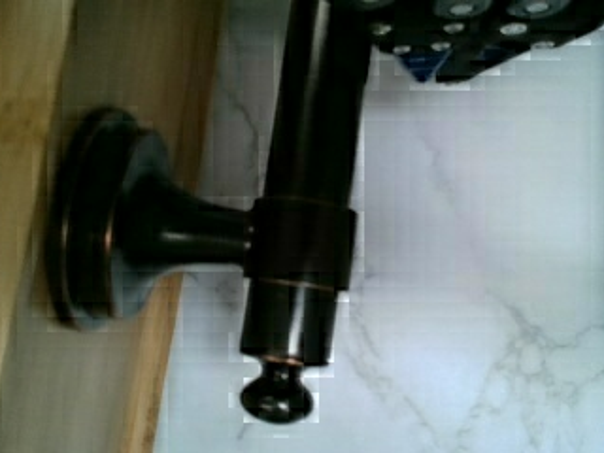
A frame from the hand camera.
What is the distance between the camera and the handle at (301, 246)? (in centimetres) About 12.3 centimetres
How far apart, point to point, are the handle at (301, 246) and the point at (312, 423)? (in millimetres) About 111 millimetres
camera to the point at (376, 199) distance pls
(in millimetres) About 221 millimetres
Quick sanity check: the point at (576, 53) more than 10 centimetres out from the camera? Yes
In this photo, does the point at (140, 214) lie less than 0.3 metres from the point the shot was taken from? Yes
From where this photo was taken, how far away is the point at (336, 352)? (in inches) About 8.4 inches
